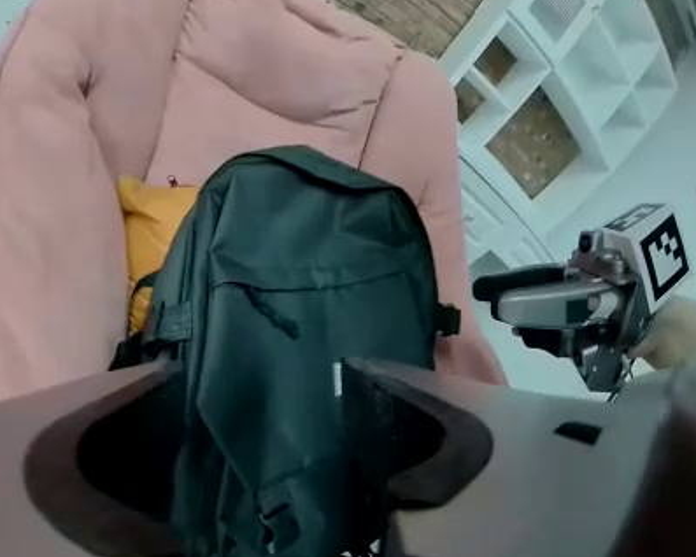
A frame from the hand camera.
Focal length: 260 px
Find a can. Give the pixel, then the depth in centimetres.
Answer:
No can in this image
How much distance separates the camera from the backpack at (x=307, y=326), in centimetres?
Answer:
23.8 centimetres
